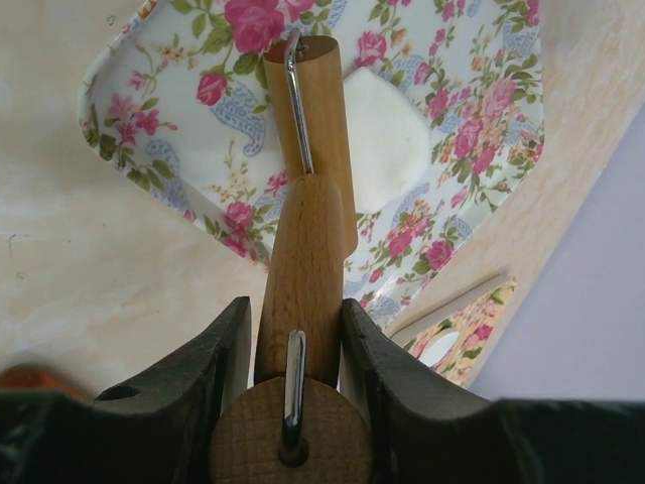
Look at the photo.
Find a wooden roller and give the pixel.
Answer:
x=312, y=237
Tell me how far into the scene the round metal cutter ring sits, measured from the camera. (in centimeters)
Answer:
not visible
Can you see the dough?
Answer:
yep
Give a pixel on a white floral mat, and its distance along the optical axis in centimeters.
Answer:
x=169, y=121, 16.6 cm
